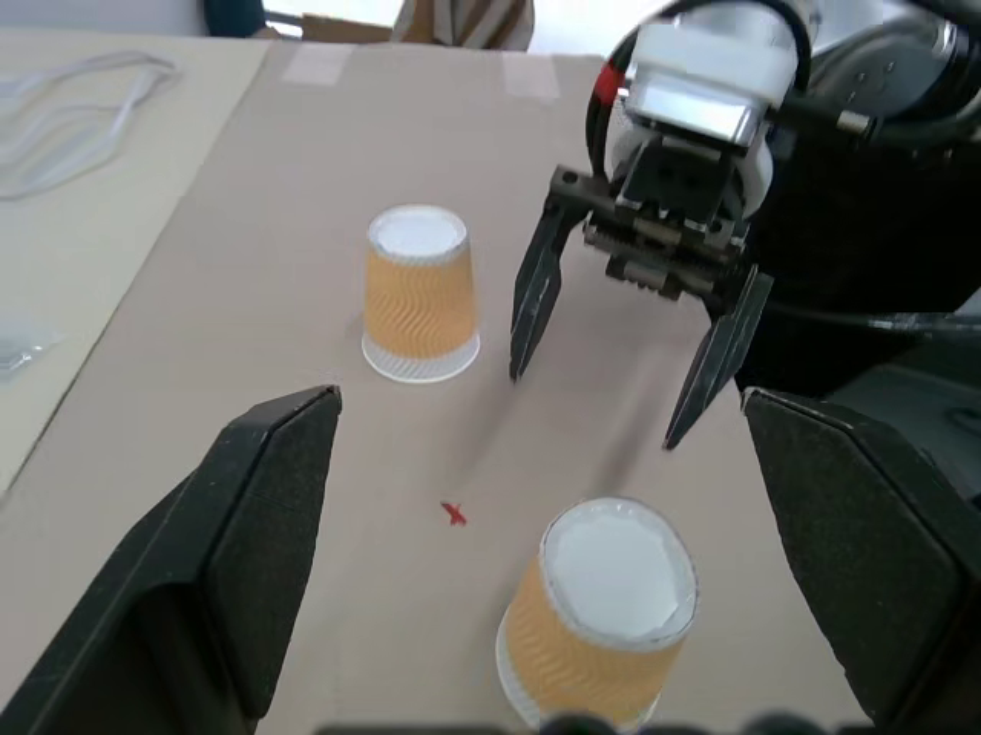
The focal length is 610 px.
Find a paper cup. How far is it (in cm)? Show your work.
Position in the image: (420, 337)
Endpoints: (420, 205), (420, 382)
Apparent size = 382 - 205 = 177 px
Physical size: about 9.6 cm
Depth = focal length * physical size / apparent size = 610 * 9.6 / 177 = 33.1 cm
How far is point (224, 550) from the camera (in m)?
0.061
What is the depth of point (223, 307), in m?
0.383
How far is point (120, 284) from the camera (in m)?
0.392
